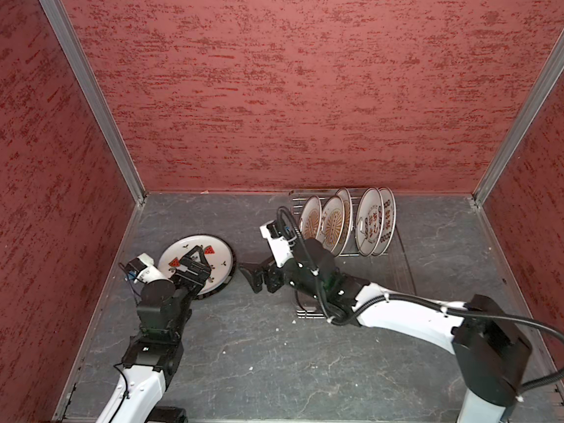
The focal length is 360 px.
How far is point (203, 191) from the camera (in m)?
1.276
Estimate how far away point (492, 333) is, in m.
0.524
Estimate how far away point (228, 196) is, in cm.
124.8
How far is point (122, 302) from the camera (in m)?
0.977
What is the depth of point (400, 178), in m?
1.225
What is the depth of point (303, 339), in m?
0.914
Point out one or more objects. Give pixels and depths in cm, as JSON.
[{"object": "white plate red black characters", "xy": [370, 222], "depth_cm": 105.8}, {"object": "patterned white plate", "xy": [389, 210], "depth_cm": 101.2}]
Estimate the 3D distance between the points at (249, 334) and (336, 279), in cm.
36.2
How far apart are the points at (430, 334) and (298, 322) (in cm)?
46.3
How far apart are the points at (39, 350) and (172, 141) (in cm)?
66.0
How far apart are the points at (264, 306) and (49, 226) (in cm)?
54.9
